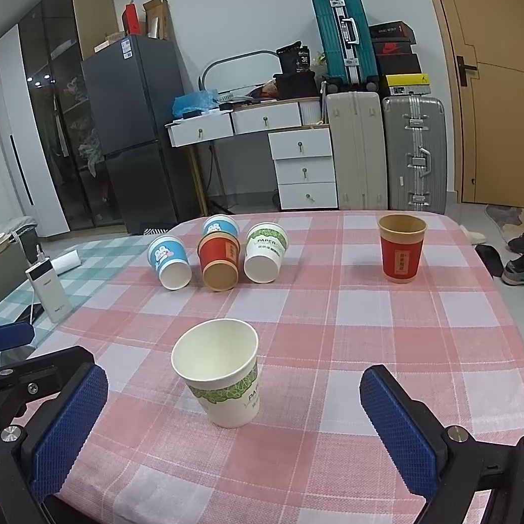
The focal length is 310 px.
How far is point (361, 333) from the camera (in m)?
0.347
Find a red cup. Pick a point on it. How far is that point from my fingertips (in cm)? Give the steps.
Where the fingertips would meet: pixel (235, 369), depth ≈ 12.9 cm
Red cup: pixel (218, 249), depth ≈ 48.9 cm
Forward = object depth - fingertip depth = 48.9 - 12.9 = 36.0 cm
Right of the fingertips ≈ -2.5 cm
Down from the fingertips ≈ -9.0 cm
Total distance = √(forward² + right² + down²) = √(36.0² + (-2.5)² + (-9.0)²) = 37.2 cm
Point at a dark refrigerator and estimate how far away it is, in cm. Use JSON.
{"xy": [134, 84], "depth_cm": 164.9}
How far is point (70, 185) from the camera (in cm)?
242.3
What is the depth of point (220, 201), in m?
2.461
